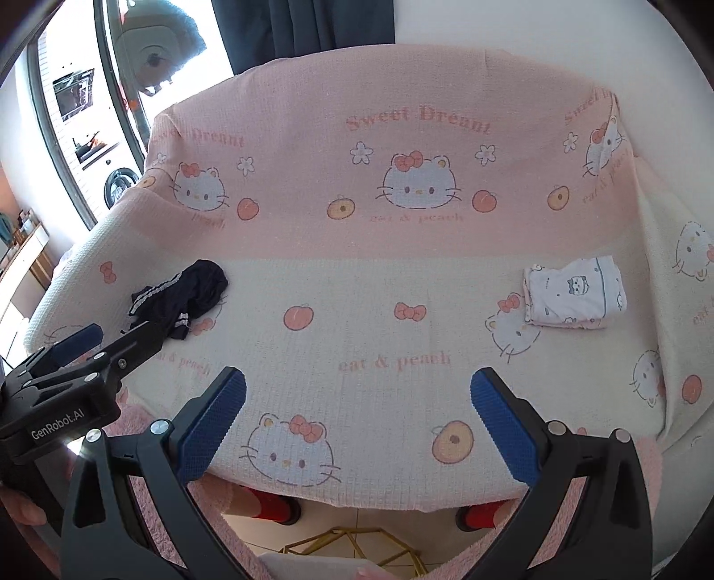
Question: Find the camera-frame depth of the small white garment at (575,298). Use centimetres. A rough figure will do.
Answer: Depth: 39 centimetres.

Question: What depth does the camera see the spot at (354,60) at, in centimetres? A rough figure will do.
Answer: Estimated at 47 centimetres.

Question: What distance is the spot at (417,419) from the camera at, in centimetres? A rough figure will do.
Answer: 35 centimetres or so.

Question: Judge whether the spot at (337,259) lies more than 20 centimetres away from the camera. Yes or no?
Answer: yes

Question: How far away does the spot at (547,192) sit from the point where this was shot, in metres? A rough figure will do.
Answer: It's 0.56 metres away.

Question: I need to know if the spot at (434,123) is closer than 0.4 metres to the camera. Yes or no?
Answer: no

